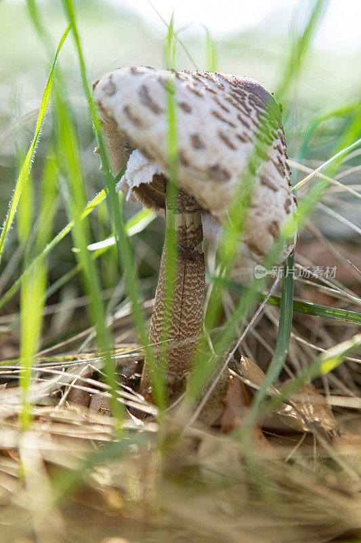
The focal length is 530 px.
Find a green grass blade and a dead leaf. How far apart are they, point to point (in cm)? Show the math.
Green grass blade: pixel (280, 343), depth ≈ 24.1 cm
Dead leaf: pixel (302, 406), depth ≈ 26.2 cm
Gap in the image plane ≈ 3.8 cm
Depth gap = 26.2 - 24.1 = 2.1 cm
Straight-line distance = sqrt(gap in the image plane^2 + depth gap^2) = sqrt(3.8^2 + 2.1^2) = 4.3 cm
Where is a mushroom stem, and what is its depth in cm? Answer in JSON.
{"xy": [180, 291], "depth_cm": 27.8}
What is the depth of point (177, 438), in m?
0.203
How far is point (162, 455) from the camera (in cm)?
19.8
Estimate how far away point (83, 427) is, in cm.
22.4
